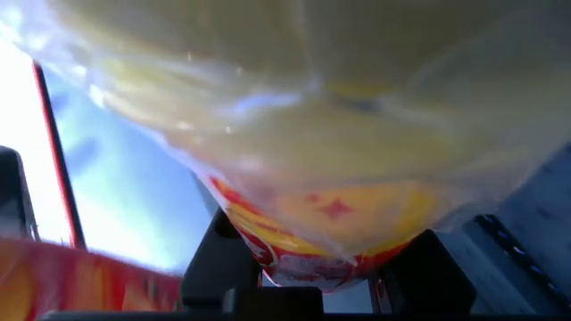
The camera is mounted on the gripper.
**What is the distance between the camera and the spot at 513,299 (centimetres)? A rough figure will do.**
21

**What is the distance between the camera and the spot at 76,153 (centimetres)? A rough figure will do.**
34

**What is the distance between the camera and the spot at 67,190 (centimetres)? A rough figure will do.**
32

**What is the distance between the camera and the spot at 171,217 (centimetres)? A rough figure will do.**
29

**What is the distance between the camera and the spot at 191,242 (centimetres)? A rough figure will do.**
28

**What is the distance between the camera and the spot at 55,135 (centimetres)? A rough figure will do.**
35

